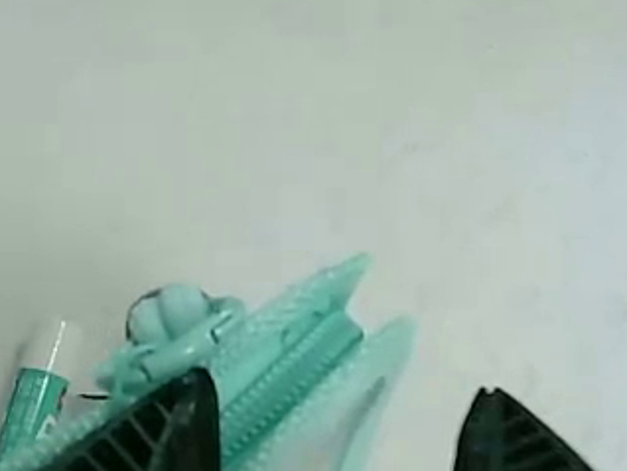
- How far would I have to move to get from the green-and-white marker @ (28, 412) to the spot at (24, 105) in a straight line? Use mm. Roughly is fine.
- The distance is about 109 millimeters.
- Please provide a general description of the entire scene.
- The image shows a pale, mostly empty surface with a teal, translucent item that has a ribbed section and a rounded, flower-like shape near one end. A green-and-white cylindrical object lies at the lower left. Two dark, ridged gripper fingers are visible along the bottom edge.
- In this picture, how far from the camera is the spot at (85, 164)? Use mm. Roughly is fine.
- Roughly 304 millimeters.
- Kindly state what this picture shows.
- The picture shows a robotic or hand-held gripper positioned above a pale surface, close to a teal, partly translucent item and a green-and-white tube-shaped object.
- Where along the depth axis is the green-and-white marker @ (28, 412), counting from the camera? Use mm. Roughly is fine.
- Close to 271 millimeters.
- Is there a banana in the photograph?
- No, there is no banana in view.
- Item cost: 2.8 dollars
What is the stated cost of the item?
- 2.8 dollars
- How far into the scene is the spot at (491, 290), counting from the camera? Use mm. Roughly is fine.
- Around 290 millimeters.
